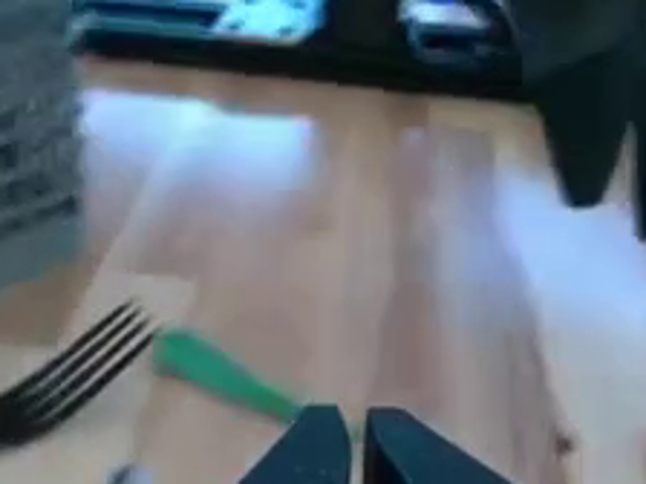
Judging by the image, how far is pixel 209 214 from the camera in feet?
1.39

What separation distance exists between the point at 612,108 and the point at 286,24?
1.242ft

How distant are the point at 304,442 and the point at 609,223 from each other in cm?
38.7

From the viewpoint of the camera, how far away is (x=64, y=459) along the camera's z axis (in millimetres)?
278

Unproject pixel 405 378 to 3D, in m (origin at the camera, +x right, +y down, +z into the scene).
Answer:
(0.028, 0.049, 0.333)

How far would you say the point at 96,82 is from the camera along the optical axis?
0.55 meters

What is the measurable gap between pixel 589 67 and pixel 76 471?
183mm

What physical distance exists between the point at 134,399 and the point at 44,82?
0.12m

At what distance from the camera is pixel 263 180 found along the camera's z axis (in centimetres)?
46.0

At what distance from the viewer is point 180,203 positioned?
42.9cm

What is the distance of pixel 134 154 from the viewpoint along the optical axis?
471mm

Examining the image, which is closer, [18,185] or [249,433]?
[249,433]

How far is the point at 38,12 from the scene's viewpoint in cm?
31.6

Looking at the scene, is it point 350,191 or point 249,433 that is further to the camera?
point 350,191

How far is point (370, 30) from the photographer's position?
1.845 feet

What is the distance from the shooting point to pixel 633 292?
0.40m

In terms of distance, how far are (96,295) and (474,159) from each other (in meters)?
0.23

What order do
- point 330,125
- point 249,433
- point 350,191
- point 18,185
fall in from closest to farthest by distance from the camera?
point 249,433, point 18,185, point 350,191, point 330,125

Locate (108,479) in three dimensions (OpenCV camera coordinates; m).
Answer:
(-0.065, 0.072, 0.273)

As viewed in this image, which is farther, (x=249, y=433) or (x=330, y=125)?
(x=330, y=125)

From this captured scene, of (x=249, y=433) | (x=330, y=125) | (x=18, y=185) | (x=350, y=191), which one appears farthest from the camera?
(x=330, y=125)

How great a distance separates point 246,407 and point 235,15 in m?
0.35

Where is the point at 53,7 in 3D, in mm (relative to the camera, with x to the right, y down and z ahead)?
(-93, -80, 319)
